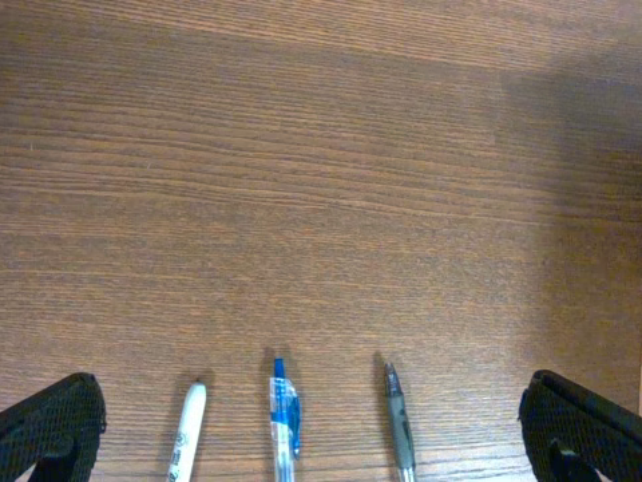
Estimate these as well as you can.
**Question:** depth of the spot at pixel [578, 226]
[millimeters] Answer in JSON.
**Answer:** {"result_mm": 285}

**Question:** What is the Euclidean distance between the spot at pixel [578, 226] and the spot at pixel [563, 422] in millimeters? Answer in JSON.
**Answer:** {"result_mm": 244}

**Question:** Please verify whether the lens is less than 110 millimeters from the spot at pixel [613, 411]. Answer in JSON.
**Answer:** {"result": true}

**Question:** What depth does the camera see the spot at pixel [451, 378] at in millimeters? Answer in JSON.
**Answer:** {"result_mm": 259}

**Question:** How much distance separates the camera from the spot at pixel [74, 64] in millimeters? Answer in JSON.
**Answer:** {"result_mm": 251}

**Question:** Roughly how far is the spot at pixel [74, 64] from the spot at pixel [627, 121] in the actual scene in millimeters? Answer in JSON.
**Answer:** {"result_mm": 363}

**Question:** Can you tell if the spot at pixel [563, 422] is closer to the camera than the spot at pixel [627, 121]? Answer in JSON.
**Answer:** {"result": true}

